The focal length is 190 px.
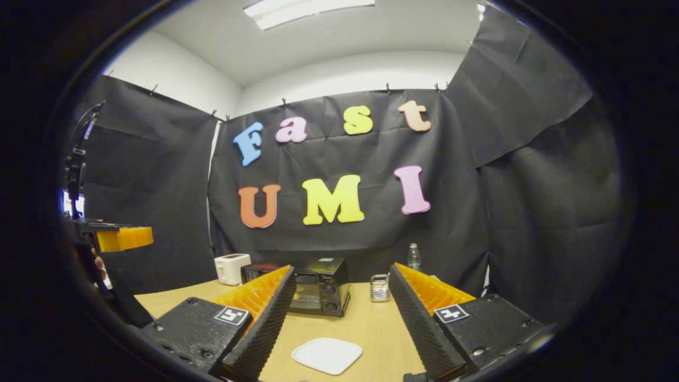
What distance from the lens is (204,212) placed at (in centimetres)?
112.7

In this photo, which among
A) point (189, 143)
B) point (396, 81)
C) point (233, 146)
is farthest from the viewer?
point (396, 81)

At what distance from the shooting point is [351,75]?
6.243ft

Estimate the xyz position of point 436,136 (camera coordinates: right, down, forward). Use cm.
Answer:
(60.2, -38.4, 102.3)

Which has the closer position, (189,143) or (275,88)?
(189,143)

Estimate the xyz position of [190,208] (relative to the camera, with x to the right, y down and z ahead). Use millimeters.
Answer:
(-1028, 130, 1004)

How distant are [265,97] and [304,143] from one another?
1.588m

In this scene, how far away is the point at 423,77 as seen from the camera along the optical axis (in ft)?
5.488

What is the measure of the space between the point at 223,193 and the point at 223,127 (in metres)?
0.726

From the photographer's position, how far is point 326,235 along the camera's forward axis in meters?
1.053

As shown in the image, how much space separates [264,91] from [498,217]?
9.751 feet

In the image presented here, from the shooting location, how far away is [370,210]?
1.049 metres

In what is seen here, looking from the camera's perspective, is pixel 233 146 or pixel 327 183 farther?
pixel 233 146

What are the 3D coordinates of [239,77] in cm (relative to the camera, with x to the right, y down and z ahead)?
(-156.5, -203.5, 213.5)

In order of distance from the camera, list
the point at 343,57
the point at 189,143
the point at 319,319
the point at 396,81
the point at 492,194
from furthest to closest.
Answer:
the point at 343,57 > the point at 396,81 > the point at 189,143 > the point at 492,194 > the point at 319,319

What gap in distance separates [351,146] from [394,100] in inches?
22.30

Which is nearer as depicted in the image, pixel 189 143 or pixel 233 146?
pixel 189 143

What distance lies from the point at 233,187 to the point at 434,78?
2442 millimetres

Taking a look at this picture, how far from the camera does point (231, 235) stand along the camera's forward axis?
1.109 metres

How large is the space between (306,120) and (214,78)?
1.912 metres

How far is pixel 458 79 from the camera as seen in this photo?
853 millimetres

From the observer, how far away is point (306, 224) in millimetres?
1090

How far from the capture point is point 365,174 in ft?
3.703
